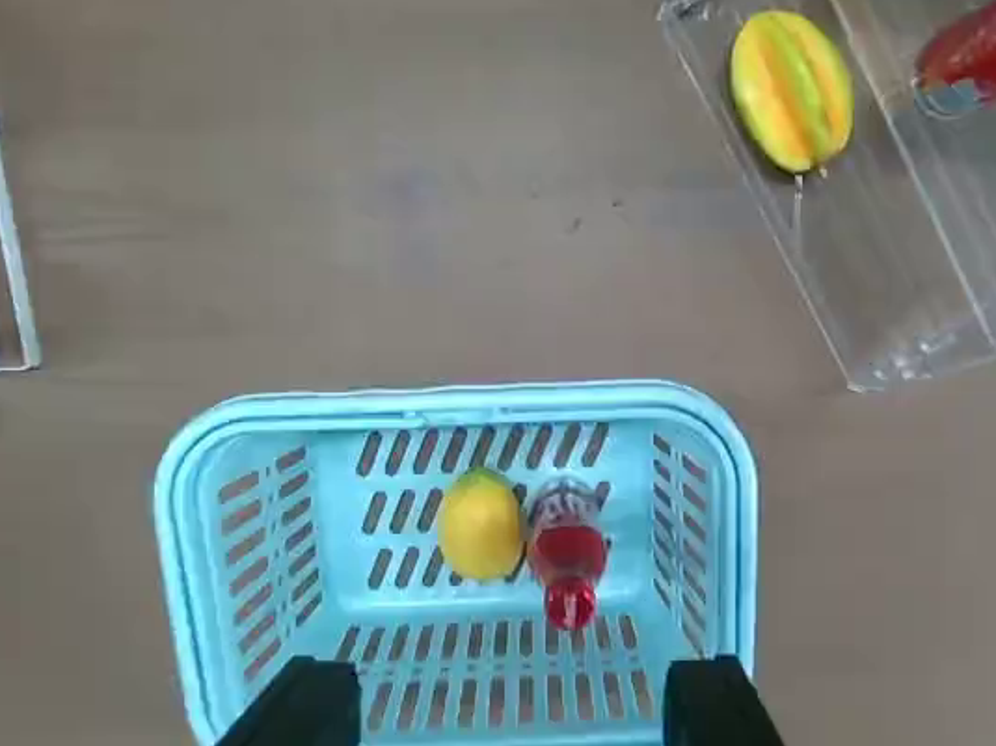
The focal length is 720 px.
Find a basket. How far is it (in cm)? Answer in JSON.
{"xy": [455, 570], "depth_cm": 53.1}
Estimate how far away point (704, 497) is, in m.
0.43
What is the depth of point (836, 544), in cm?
58.7
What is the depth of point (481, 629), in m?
0.56
